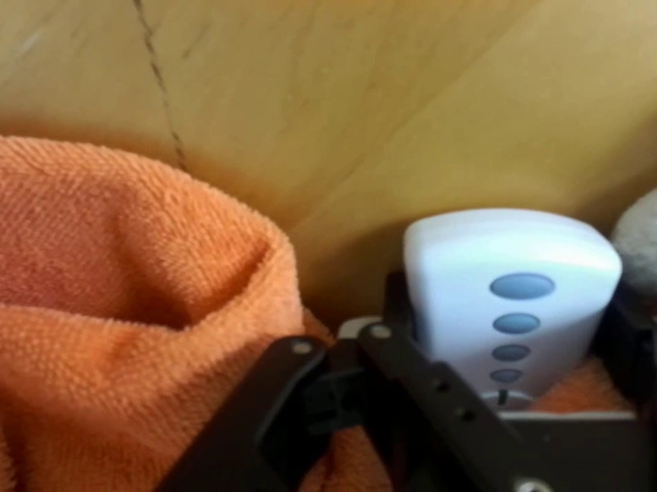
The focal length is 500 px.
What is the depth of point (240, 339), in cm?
12.2
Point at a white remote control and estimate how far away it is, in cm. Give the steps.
Pixel: (514, 270)
Endpoints: (415, 309), (603, 309)
Span in pixels = 603 - 415 = 188 px
True span ≈ 5.3 cm
Distance from the camera = focal length * true span / span in pixels = 500 * 5.3 / 188 = 14.1 cm
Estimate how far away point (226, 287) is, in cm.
13.4
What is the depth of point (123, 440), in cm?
12.1
